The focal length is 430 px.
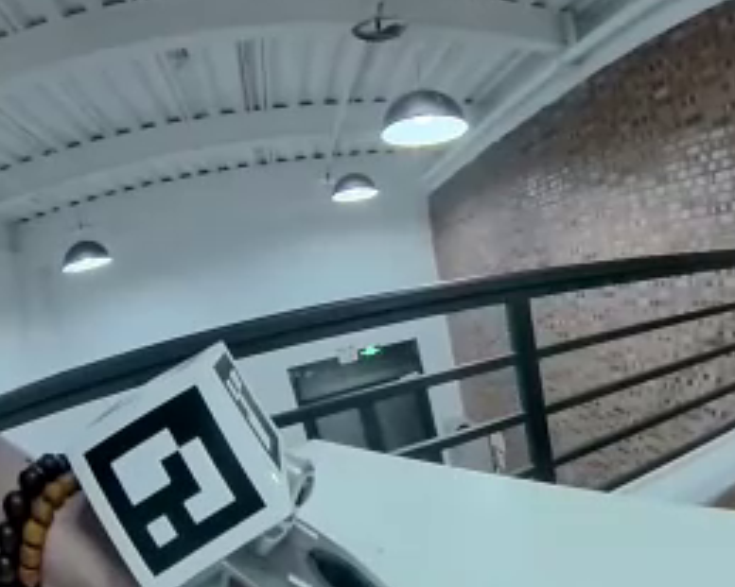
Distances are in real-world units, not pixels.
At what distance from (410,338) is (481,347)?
144.8 centimetres

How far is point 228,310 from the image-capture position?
5748 mm

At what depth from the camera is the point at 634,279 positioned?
3.851 feet

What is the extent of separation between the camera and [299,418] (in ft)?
3.437

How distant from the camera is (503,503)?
0.360 m

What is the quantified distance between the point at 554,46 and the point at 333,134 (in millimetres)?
2164

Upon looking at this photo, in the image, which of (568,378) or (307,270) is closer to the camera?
(568,378)

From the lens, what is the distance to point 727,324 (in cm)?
175.7

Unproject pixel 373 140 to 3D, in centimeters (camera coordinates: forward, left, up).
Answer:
(524.5, 0.1, 176.7)

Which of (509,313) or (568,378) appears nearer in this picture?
(509,313)

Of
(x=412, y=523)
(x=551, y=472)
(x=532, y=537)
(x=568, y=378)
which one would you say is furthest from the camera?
(x=568, y=378)

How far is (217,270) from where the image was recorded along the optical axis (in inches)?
225.94

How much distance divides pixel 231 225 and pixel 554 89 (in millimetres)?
4087

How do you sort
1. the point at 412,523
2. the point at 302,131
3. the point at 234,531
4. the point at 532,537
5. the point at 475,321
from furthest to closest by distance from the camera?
the point at 475,321 > the point at 302,131 > the point at 412,523 > the point at 532,537 > the point at 234,531

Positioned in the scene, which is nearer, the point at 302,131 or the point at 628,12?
the point at 628,12

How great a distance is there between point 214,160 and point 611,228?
15.049 ft

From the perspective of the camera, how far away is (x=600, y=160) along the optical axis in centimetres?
272.4

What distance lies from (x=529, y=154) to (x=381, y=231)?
2.758 metres

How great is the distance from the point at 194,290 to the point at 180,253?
469 millimetres

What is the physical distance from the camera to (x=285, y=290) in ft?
19.259

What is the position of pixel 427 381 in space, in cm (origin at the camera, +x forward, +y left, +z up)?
(110.4, -14.5, -22.4)

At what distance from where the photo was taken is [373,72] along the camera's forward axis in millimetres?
3895

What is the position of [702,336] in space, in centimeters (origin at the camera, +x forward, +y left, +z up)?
(194.5, -188.2, -16.4)
